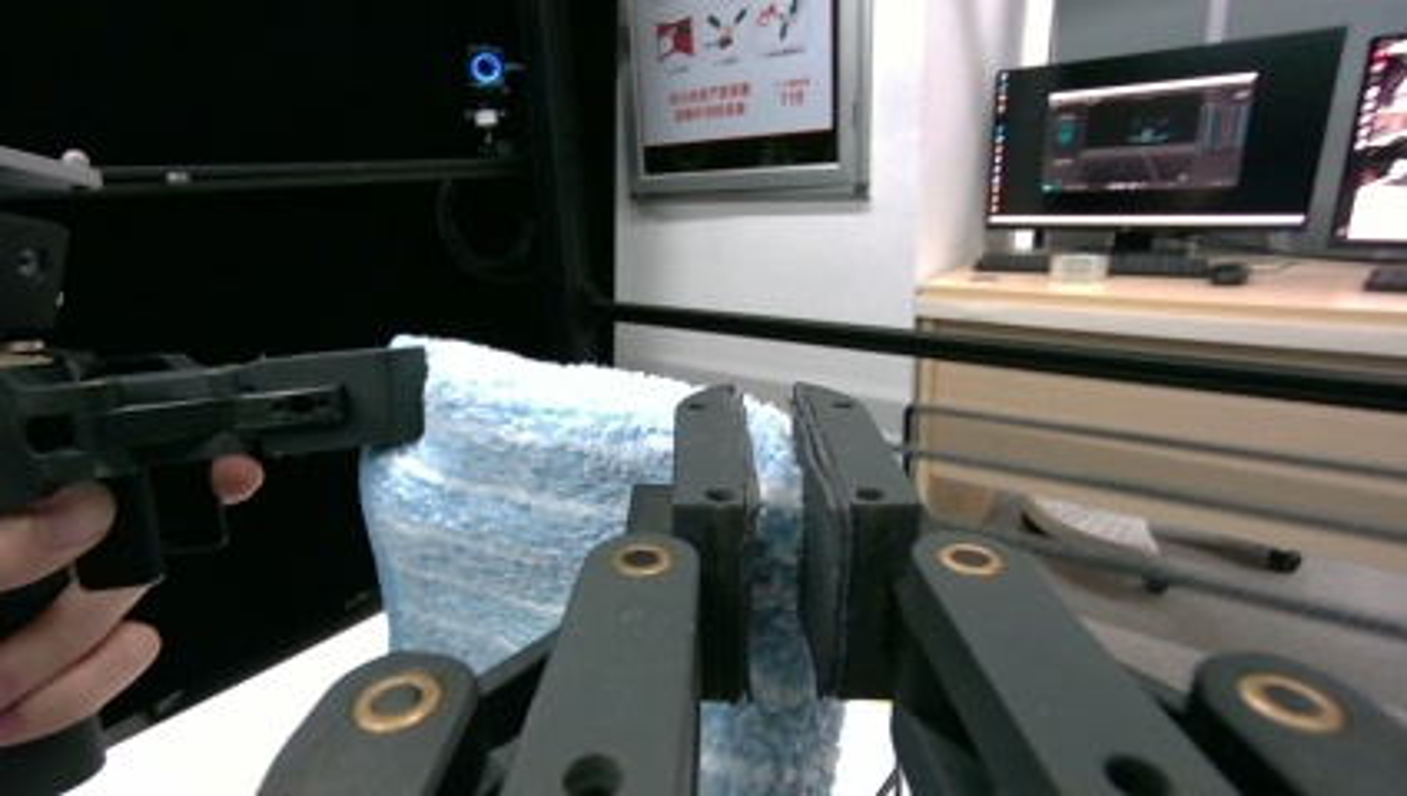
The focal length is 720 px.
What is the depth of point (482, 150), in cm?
154.8
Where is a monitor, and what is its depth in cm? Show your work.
Pixel: (1149, 140)
Endpoints: (1158, 51), (1173, 229)
Size in the image = sqrt((1173 - 1158)^2 + (229 - 51)^2) = 179 px
True size ≈ 36.1 cm
Distance from the camera = focal length * true size / size in the image = 720 * 36.1 / 179 = 145.2 cm
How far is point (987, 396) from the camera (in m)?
1.48
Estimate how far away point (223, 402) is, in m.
0.17
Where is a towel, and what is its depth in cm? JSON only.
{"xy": [496, 499], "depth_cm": 16.8}
